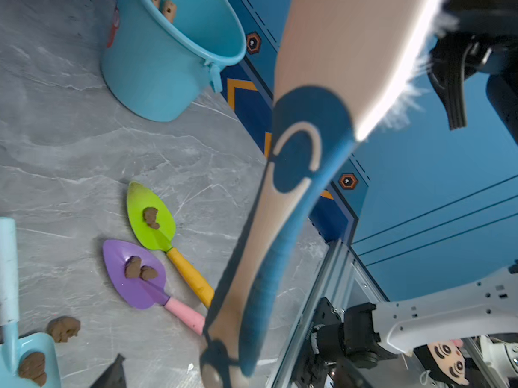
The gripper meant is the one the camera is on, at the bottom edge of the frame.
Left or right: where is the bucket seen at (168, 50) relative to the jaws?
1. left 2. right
1
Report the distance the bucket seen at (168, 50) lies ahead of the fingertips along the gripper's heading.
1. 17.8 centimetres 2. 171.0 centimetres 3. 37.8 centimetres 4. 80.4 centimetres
3
